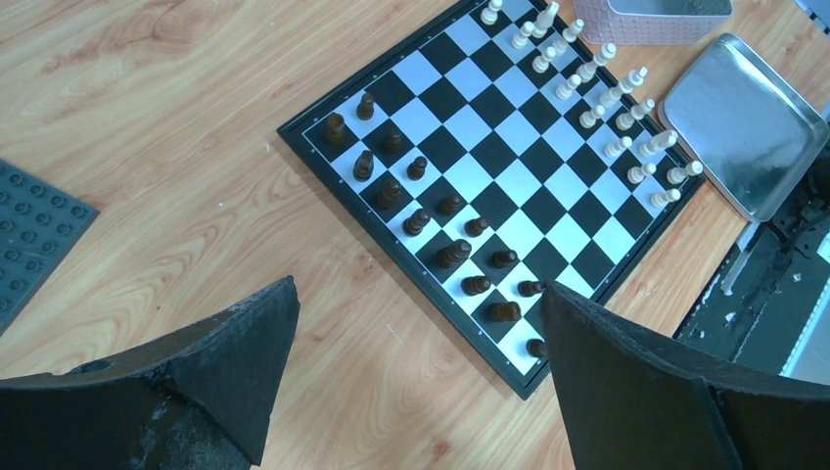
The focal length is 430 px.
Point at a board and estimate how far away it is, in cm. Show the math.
Location: (480, 117)
Endpoints: (394, 47), (613, 290)
Size in pixels = sqrt((613 - 394)^2 + (290 - 47)^2) = 327 px
Physical size ≈ 31.3 cm
Depth = focal length * physical size / size in pixels = 430 * 31.3 / 327 = 41.2 cm
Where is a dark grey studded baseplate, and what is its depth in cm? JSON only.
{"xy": [47, 219], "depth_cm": 31.5}
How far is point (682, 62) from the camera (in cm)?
51.5
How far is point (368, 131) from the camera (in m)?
0.380
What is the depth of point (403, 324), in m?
0.373
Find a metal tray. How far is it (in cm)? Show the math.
Location: (753, 131)
Endpoints: (687, 71), (797, 181)
Size in pixels = sqrt((797 - 687)^2 + (181 - 71)^2) = 156 px
Physical size ≈ 19.1 cm
Depth = focal length * physical size / size in pixels = 430 * 19.1 / 156 = 52.6 cm
